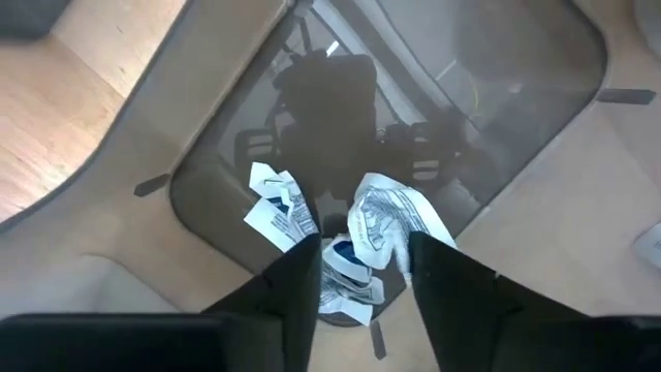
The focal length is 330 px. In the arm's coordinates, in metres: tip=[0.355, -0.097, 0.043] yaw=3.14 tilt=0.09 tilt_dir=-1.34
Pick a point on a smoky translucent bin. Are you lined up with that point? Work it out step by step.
Smoky translucent bin: at (516, 93)
Spot straight below the gripper: (359, 224)
Gap right in the picture ≈ 0.067 m
Gap up in the picture ≈ 0.048 m
Picture right, in the arm's axes = (cos(yaw), sin(yaw)) = (cos(3.14), sin(3.14)) = (-1.000, 0.002)
Picture up, in the arm's axes = (-sin(yaw), cos(yaw)) = (-0.002, -1.000)
Move = gap right · picture right + gap up · picture up = 0.067 · (-1.000, 0.002) + 0.048 · (-0.002, -1.000) = (-0.067, -0.048) m
New position = tip + move = (0.355, -0.097) + (-0.067, -0.048) = (0.288, -0.145) m
Distance to move = √((-0.067)² + (-0.048)²) = 0.082 m
Lined up (within 0.02 m)? 0.082 ≥ 0.02, so no
